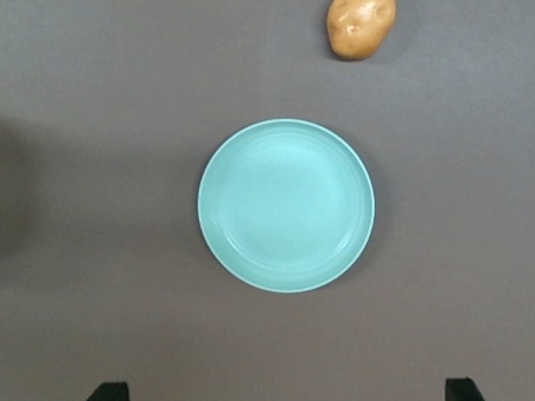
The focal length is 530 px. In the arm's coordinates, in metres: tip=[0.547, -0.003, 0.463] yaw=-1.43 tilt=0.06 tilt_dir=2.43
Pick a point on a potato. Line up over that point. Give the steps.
Potato: pixel (361, 13)
Where the gripper would land: (338, 171)
Error right in the image: about 0.027 m
Error up in the image: about 0.164 m
Image right, in the arm's axes = (cos(yaw), sin(yaw)) = (cos(-1.43), sin(-1.43)) = (0.140, -0.990)
Image up, in the arm's axes = (-sin(yaw), cos(yaw)) = (0.990, 0.140)
Move = error right * image right + error up * image up = 0.027 * (0.140, -0.990) + 0.164 * (0.990, 0.140) = (0.166, -0.004) m
New position = tip + move = (0.547, -0.003) + (0.166, -0.004) = (0.713, -0.007) m
Distance to move = sqrt(0.166^2 + (-0.004)^2) = 0.166 m
Lined up before moving (within 0.02 m)? 0.166 >= 0.02, so no
